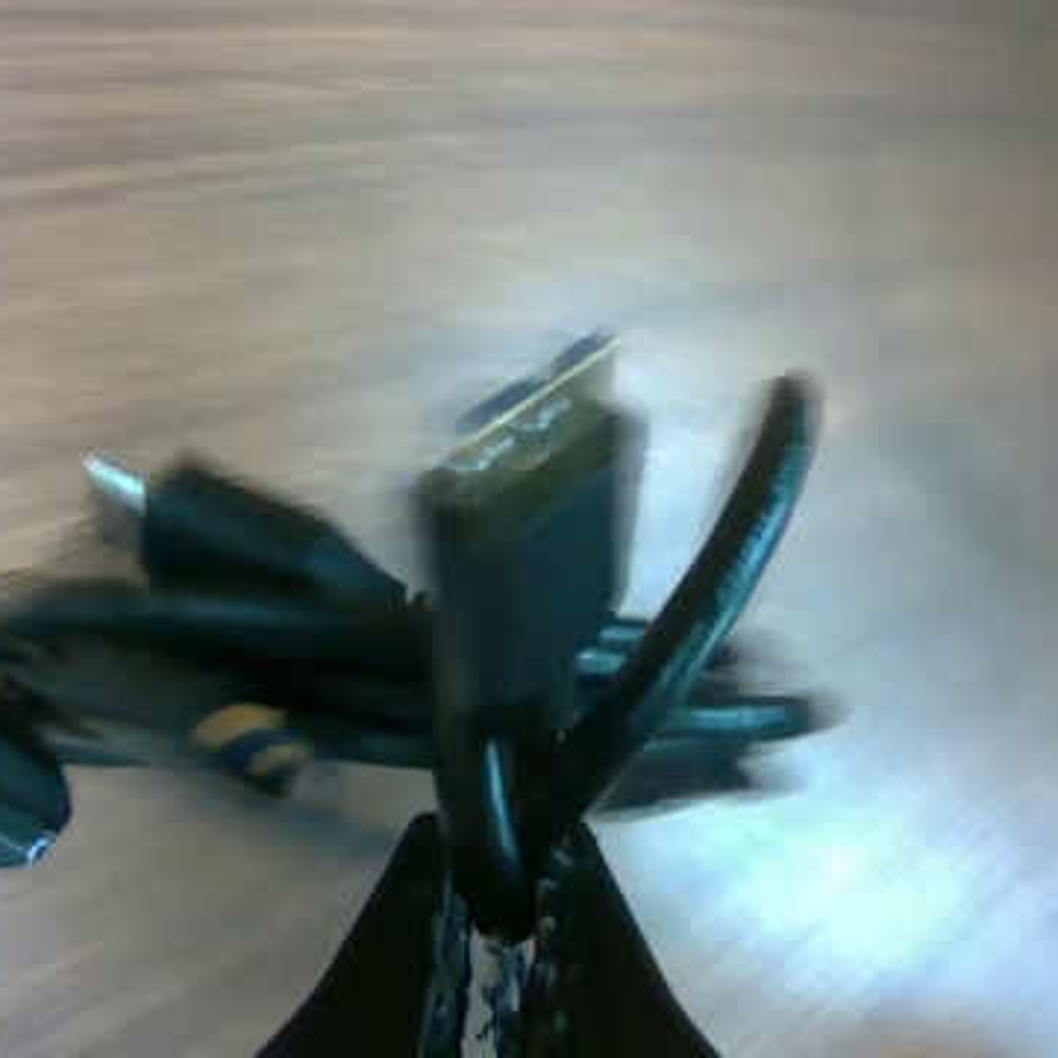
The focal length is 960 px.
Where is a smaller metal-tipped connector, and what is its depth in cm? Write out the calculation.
Location: (113, 483)
Edge pixels: (114, 465), (114, 545)
Size in the image = 545 - 465 = 80 px
Physical size ≈ 1.7 cm
Depth = focal length · physical size / size in the image = 960 · 1.7 / 80 = 20.4 cm
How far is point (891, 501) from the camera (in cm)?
35.7
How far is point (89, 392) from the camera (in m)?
0.202
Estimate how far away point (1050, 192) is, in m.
0.437
